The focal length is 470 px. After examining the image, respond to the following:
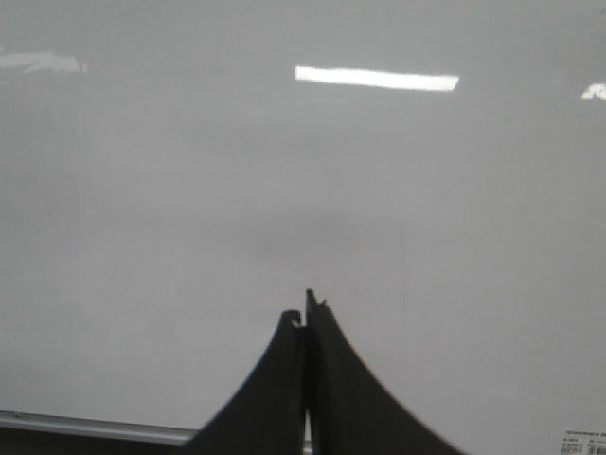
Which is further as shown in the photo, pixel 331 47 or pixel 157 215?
pixel 157 215

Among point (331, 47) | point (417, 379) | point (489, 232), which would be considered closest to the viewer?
point (331, 47)

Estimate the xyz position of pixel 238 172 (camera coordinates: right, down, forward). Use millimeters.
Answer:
(-51, -37, 386)

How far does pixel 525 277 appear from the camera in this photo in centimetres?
38.7

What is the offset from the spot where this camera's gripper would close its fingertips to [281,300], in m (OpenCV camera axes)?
(-0.019, 0.042, 0.291)

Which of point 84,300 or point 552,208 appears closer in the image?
point 552,208

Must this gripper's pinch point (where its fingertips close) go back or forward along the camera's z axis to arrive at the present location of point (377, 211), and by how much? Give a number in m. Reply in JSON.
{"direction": "forward", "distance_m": 0.268}

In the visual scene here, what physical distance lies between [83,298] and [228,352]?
138 mm

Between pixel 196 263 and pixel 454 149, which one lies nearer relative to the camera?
pixel 454 149

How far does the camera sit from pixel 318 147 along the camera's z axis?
376mm

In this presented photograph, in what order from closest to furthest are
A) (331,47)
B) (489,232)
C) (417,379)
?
(331,47)
(489,232)
(417,379)

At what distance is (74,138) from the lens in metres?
0.39

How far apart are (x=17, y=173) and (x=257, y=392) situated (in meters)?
0.40

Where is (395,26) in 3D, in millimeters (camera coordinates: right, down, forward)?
(71, -142, 350)

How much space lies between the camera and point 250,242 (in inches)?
15.66

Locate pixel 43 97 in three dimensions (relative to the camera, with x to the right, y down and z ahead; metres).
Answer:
(-0.209, -0.097, 0.383)

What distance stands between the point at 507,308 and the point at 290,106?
246 mm

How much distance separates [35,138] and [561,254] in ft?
1.45

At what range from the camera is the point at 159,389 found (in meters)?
0.44

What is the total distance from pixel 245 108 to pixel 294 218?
0.321 ft

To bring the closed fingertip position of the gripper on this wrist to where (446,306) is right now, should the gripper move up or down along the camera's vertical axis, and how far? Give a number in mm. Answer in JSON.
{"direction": "down", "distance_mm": 44}

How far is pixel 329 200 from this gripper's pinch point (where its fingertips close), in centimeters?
27.3

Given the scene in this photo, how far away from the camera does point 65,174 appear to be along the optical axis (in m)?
0.40

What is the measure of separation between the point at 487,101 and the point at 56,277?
0.39 meters

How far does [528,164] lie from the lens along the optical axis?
366 millimetres

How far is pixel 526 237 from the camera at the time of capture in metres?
0.38

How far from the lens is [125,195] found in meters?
0.40
